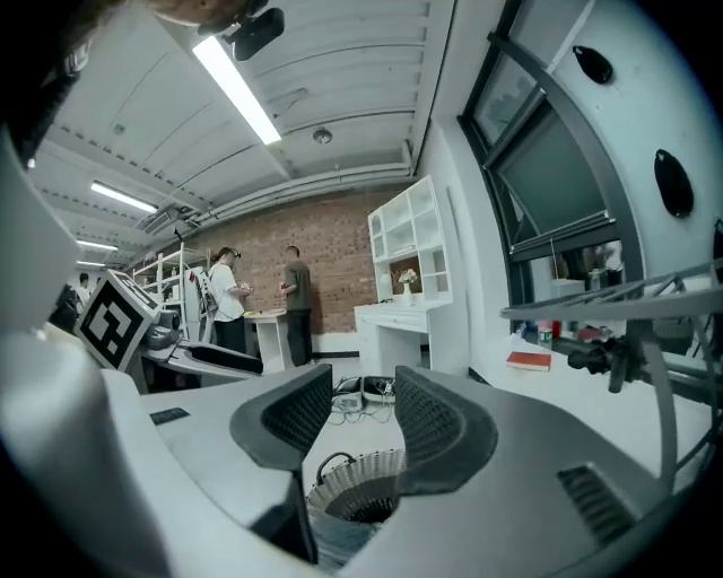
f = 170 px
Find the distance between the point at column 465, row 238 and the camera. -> Close to 1.32 m.
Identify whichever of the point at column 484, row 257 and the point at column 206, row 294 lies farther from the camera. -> The point at column 206, row 294 is farther.
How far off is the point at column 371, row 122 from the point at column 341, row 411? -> approx 2.98 m
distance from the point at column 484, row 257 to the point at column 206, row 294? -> Roughly 2.69 m.
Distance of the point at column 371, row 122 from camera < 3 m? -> yes
